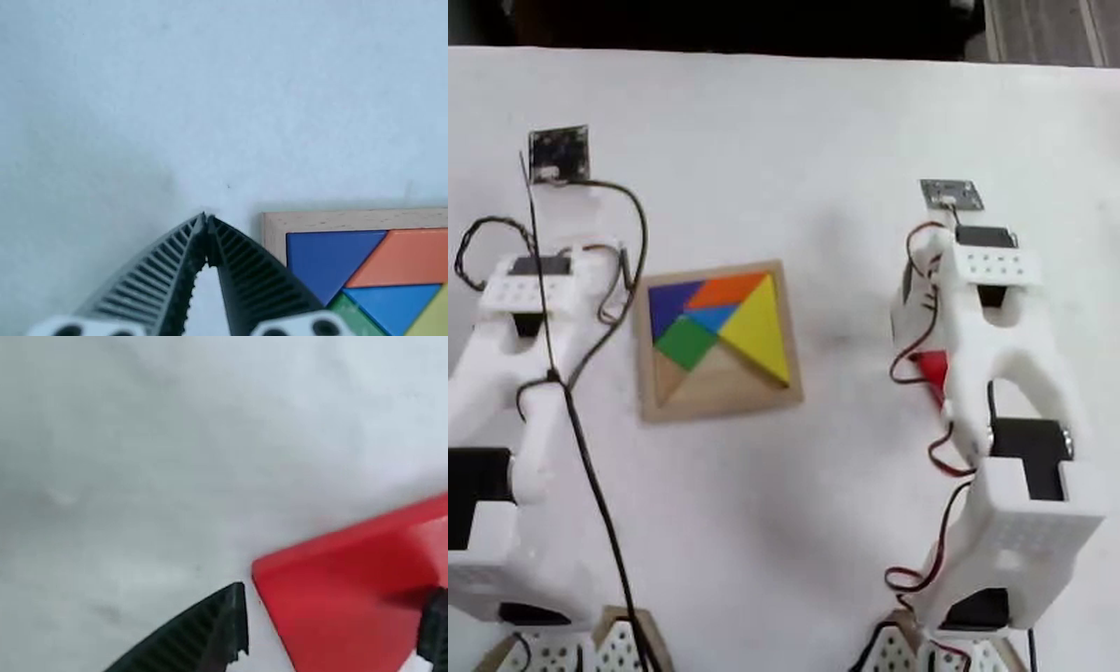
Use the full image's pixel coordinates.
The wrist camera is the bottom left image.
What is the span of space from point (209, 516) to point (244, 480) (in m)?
0.01

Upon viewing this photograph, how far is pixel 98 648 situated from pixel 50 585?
0.02 meters

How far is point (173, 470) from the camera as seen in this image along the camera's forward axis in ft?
0.41

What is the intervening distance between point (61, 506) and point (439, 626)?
9.9 cm

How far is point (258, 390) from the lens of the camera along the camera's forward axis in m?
0.11

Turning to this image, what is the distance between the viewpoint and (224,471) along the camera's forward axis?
122 millimetres

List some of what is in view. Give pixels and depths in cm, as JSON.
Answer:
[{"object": "red triangle", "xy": [379, 586], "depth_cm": 12.1}]

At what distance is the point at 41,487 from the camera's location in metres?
0.13

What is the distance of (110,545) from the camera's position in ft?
0.44

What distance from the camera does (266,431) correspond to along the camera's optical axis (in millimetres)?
117

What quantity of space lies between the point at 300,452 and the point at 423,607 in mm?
50

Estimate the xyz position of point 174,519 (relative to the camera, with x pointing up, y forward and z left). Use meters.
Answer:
(-0.004, 0.129, 0.013)

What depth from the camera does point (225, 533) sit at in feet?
0.42

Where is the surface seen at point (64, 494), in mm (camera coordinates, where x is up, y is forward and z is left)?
(2, 131, 41)

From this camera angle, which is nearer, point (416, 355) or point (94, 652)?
point (416, 355)

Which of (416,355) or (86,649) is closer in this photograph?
(416,355)

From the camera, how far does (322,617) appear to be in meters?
0.13
